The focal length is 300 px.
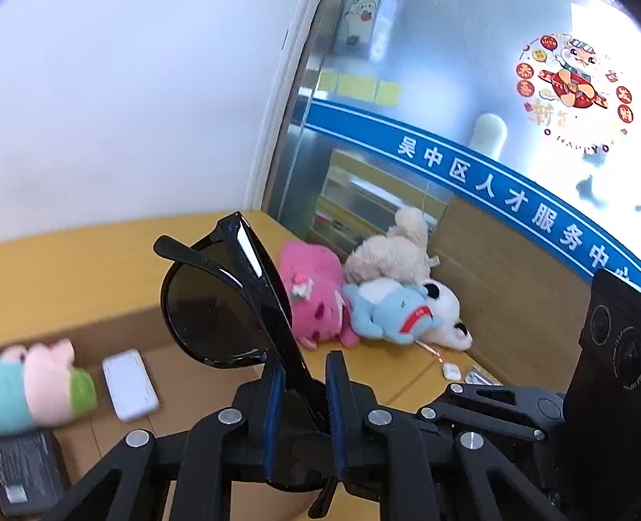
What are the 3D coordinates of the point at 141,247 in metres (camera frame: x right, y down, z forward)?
(-0.442, -0.037, 0.663)

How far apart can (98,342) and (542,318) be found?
33.88 inches

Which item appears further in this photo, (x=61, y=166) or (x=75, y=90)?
(x=61, y=166)

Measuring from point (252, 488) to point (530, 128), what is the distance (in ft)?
2.697

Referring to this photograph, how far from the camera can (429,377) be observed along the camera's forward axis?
1.884ft

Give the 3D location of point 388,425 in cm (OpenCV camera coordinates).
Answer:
(1.8, 4.3, 7.0)

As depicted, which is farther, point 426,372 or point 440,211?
point 440,211

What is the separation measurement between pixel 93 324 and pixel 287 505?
0.355 m

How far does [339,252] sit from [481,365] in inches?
21.54

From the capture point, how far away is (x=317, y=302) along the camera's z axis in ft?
1.715

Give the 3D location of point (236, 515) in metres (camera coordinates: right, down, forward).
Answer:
(-0.093, 0.294, 0.249)

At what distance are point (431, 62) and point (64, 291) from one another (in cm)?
100.2

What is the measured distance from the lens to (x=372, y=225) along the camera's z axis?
86.4cm

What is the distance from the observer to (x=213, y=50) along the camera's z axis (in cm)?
65.6

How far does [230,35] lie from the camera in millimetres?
660

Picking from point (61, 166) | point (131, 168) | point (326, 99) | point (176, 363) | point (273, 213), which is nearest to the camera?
point (176, 363)

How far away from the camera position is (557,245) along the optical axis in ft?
1.677

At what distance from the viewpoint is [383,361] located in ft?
1.906

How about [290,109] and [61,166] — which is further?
[290,109]

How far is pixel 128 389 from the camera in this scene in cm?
32.2

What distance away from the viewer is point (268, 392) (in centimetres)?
8.5

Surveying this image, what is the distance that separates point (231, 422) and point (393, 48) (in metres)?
0.927

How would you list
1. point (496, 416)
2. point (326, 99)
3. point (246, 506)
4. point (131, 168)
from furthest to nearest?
point (326, 99)
point (131, 168)
point (246, 506)
point (496, 416)
